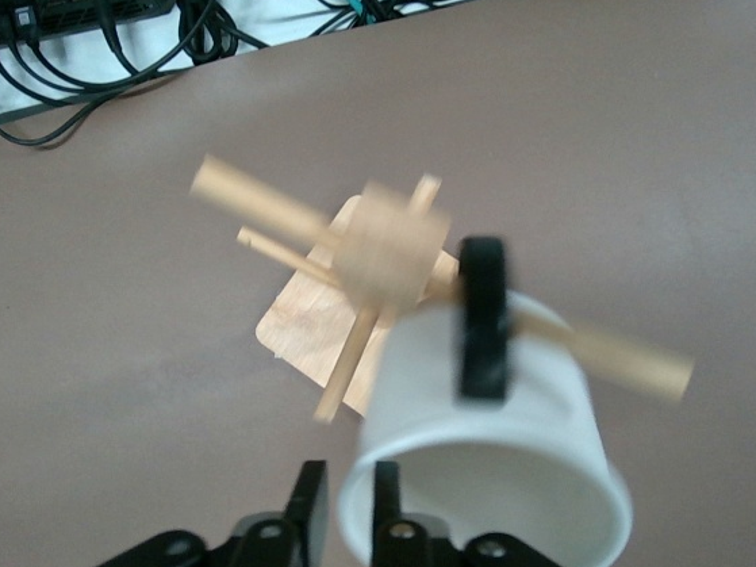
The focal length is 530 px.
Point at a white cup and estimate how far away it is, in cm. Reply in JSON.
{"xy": [520, 467], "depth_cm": 20.9}
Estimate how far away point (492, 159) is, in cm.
48.1
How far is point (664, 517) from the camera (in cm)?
46.7
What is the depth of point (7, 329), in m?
0.459
